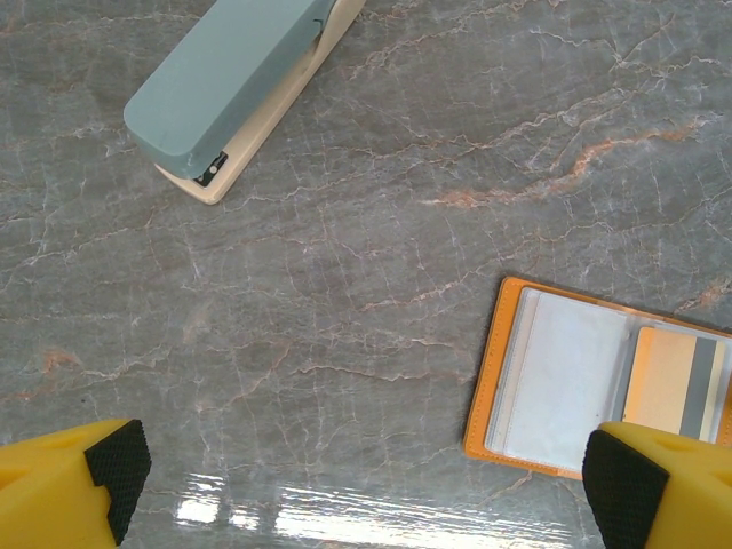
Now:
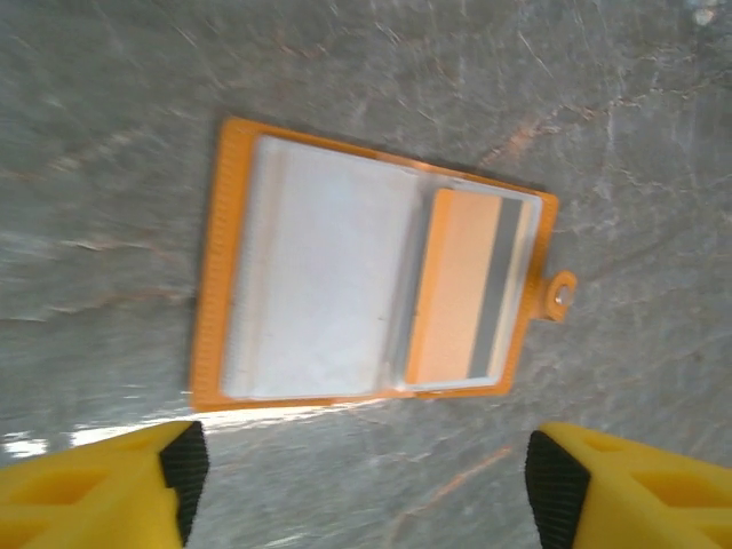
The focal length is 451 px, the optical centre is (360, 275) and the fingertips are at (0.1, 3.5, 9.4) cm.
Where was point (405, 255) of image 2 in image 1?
[616, 372]
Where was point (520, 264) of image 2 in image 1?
[718, 393]
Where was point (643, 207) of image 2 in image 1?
out of view
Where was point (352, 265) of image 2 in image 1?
[577, 374]
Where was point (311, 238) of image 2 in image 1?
[551, 352]
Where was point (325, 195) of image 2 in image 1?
[562, 325]
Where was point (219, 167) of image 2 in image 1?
[498, 304]
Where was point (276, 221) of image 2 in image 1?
[530, 339]
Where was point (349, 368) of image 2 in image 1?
[571, 448]
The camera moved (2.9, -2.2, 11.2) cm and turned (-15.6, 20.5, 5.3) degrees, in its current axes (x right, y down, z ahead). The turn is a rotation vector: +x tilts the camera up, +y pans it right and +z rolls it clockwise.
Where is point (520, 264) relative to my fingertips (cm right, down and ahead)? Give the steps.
In image 1: (718, 393)
Lens distortion: small
With the camera's turn undone = (718, 393) rotated by (15.6, -20.5, -5.3) degrees = (503, 237)
Disparity in y = 237 − 264 = -27 px
Pixels from centre = 237 − 275 = -38 px
Depth = (focal length × move down − pixels from centre × move ahead) ÷ disparity = (451 × (-2.2) − (-38) × 11.2) ÷ (-27) = (-992.2 − (-425.6)) ÷ (-27) = -566.6 ÷ (-27) = 21.0 cm
Right of the camera = (x − centre x) × depth ÷ focal length = (520 − 360) × 21.0 ÷ 451 = 7.5 cm
Down from the camera = (y − centre y) × depth ÷ focal length = (264 − 275) × 21.0 ÷ 451 = -0.5 cm
Offset = (right, down, depth) − fingertips = (7.5, -0.5, 21.0) − (0.1, 3.5, 9.4) = (7.4, -4.0, 11.6) cm
Is that point where the fingertips would close? no
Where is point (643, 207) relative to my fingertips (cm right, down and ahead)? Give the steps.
In image 1: out of view, so can't triangulate
Depth by eye ≈ 25.7 cm
Right of the camera ≈ 16.3 cm
Down from the camera ≈ -3.9 cm
Offset = (right, down, depth) − fingertips = (16.3, -3.9, 25.7) − (0.1, 3.5, 9.4) = (16.2, -7.4, 16.3) cm
Is that point where the fingertips would close? no
